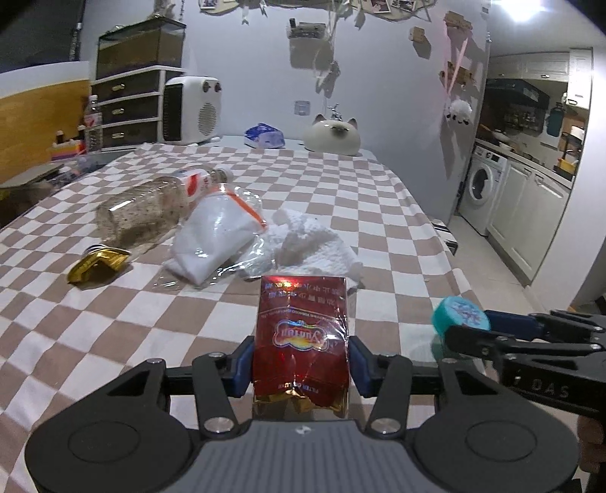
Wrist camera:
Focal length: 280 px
- Camera distance of the red cigarette pack at [302, 337]? Round it.
- about 5in
- Is point [250, 229] more than 6in from where the picture was taken?
- yes
- depth of the crumpled white paper towel at [310, 247]
Round it.
- about 11in
- From this vantage point, how far off is the washing machine at [480, 190]? Round it.
- about 92in
